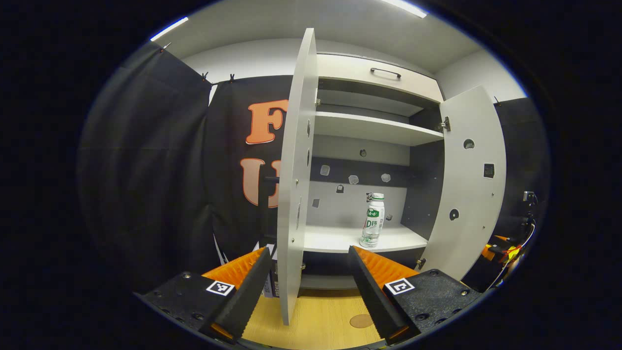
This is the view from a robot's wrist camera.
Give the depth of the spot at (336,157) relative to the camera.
0.71 meters
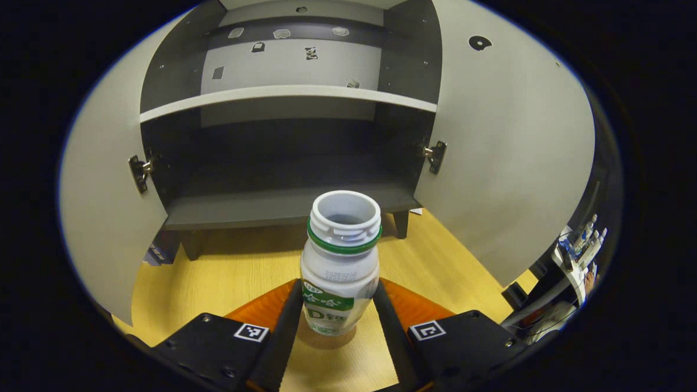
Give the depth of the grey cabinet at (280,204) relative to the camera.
0.31 meters
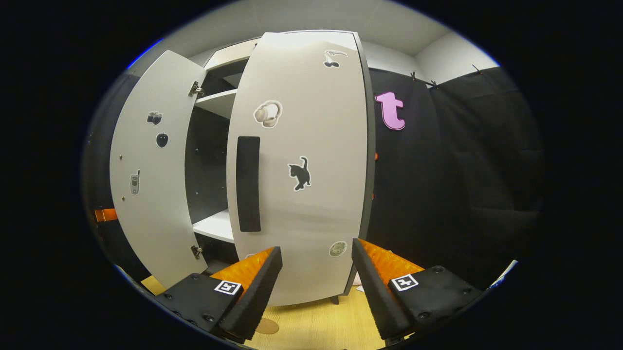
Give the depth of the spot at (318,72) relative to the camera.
0.28 meters
